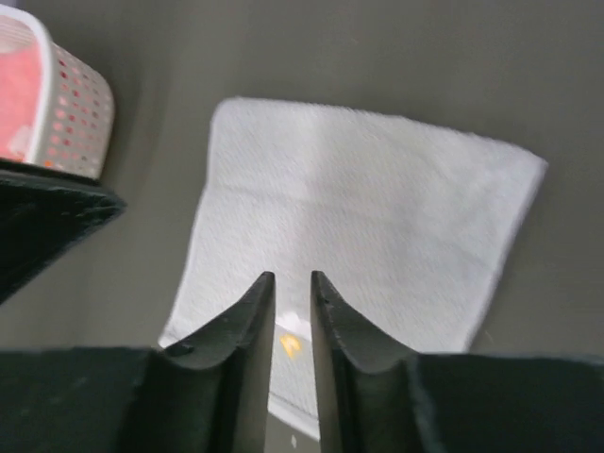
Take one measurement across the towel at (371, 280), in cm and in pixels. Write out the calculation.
Actual size ≈ 24.7 cm
Edges: (190, 236), (486, 308)
Size in pixels = √((486 - 190)² + (308 - 236)²) = 305 px
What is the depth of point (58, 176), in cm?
16.0
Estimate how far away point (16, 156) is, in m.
0.410
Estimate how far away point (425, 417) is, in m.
0.030
